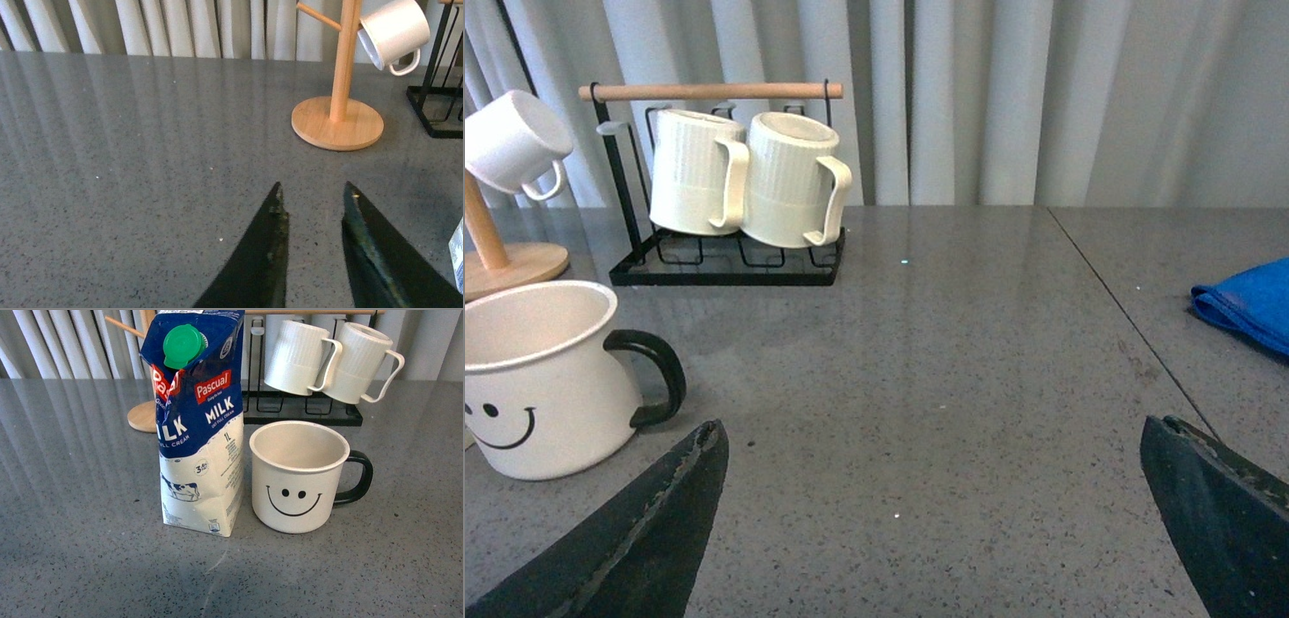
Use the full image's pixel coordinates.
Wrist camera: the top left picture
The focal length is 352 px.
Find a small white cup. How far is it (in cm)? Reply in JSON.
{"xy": [395, 30], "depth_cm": 40.5}
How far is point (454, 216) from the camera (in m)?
0.359
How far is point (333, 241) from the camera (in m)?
0.327
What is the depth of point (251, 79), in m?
0.634
